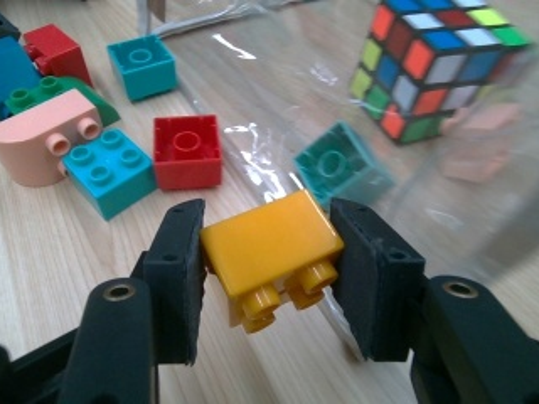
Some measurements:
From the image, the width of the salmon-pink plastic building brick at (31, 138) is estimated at 0.034 m.
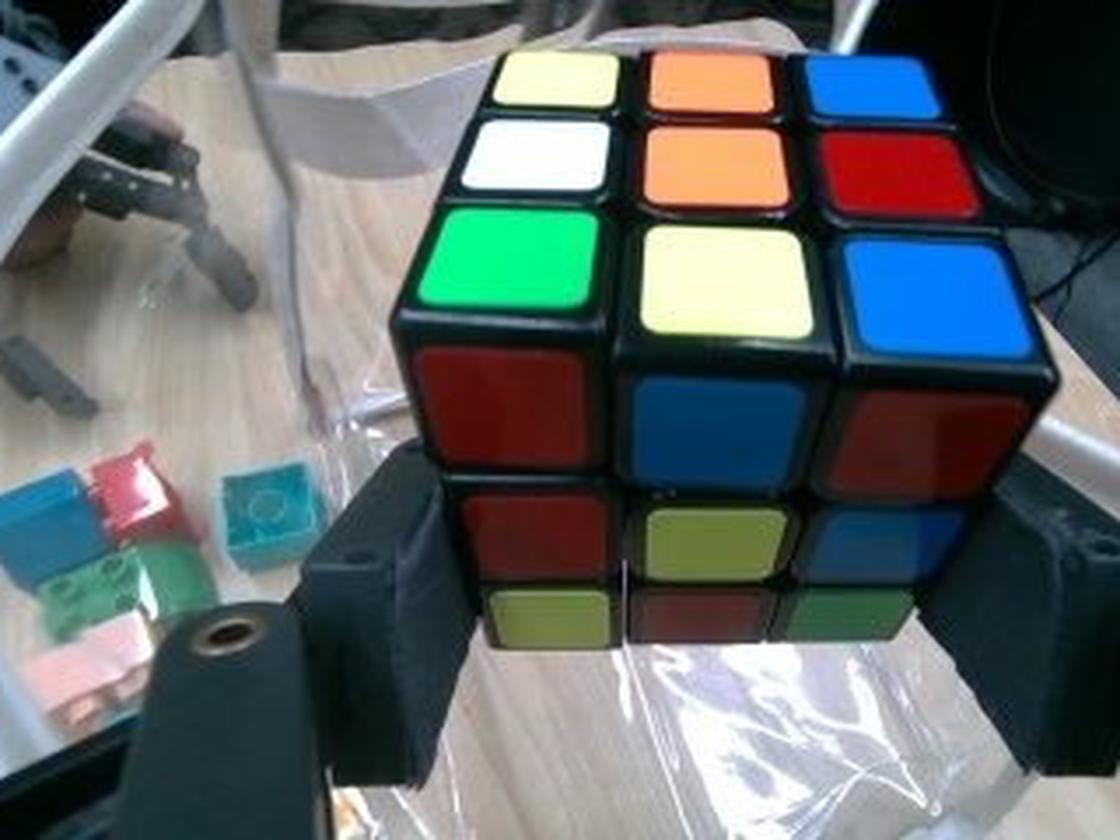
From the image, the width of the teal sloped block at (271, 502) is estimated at 0.034 m.
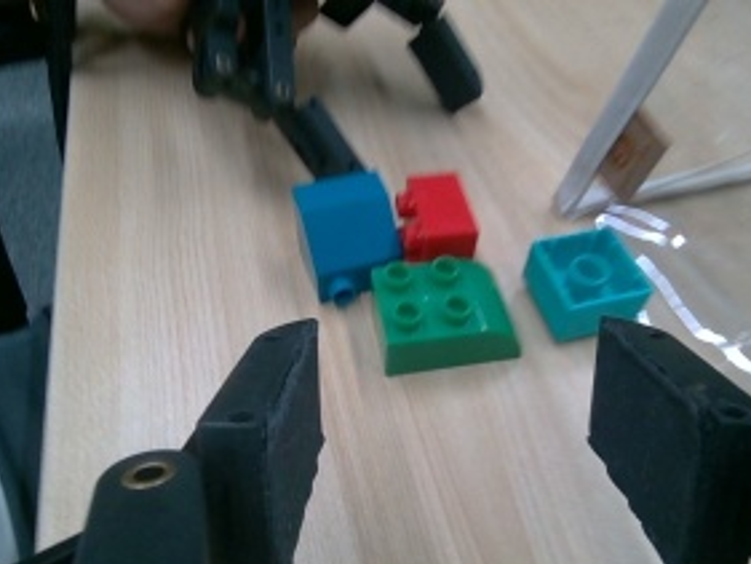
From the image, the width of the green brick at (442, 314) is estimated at 0.041 m.
